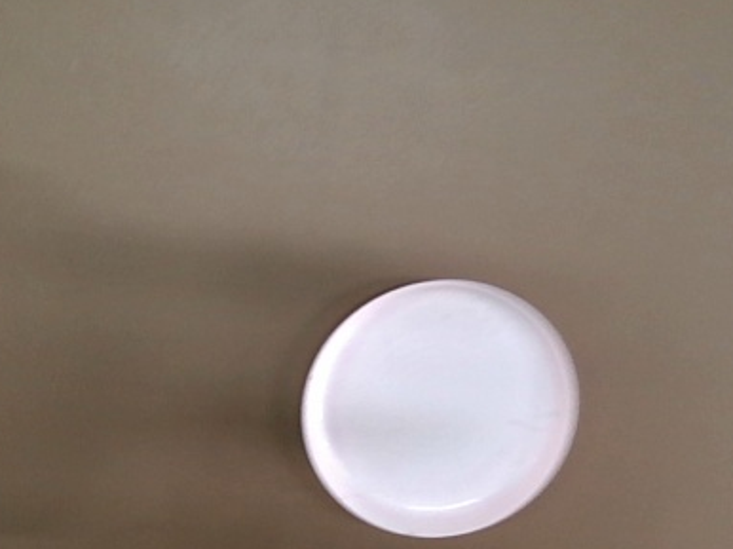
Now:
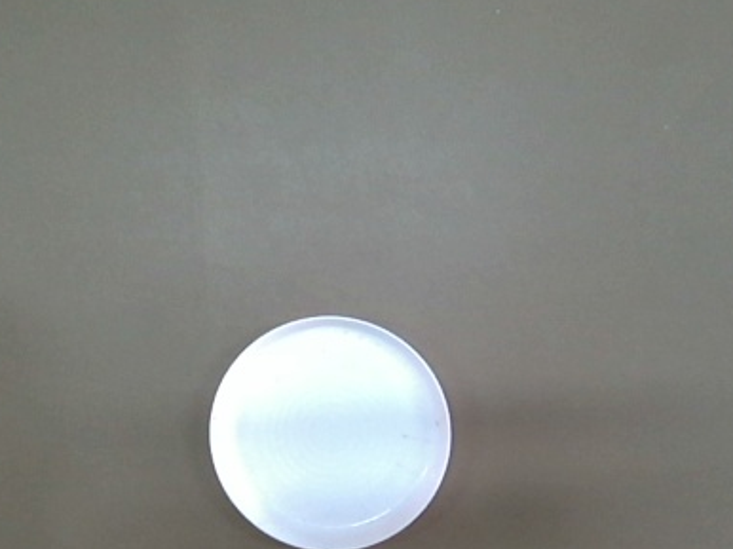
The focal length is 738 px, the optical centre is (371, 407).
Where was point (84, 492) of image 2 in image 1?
[140, 435]
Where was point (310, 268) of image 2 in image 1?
[450, 219]
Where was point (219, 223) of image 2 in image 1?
[354, 145]
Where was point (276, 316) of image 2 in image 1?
[394, 265]
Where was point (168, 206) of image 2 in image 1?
[295, 113]
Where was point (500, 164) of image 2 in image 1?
[691, 134]
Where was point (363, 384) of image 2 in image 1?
[483, 360]
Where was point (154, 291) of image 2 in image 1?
[261, 215]
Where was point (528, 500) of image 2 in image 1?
[627, 506]
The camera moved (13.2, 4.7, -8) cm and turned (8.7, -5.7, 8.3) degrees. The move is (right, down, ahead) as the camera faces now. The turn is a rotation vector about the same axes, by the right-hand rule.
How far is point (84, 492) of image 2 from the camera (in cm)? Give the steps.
Match in image 1: (140, 435)
Lens distortion: small
Corrected for the turn = (140, 435) rotated by (-8.7, 5.7, -8.3) degrees = (229, 574)
Parallax in x = 229 - 84 = 145 px
Pixels from centre = 229 - 371 = -142 px
Depth = (focal length * move right - pixels from centre * move ahead) / parallax = (738 * 13.2 - (-142) * (-8)) / 145 = (9741.6 - 1136) / 145 = 8605.6 / 145 = 59.3 cm
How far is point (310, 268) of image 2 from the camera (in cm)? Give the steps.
Match in image 1: (450, 219)
Lens distortion: small
Corrected for the turn = (450, 219) rotated by (-8.7, 5.7, -8.3) degrees = (502, 318)
Parallax in x = 502 - 310 = 192 px
Pixels from centre = 502 - 371 = 131 px
Depth = (focal length * move right - pixels from centre * move ahead) / parallax = (738 * 13.2 - 131 * (-8)) / 192 = (9741.6 - (-1048)) / 192 = 10789.6 / 192 = 56.2 cm
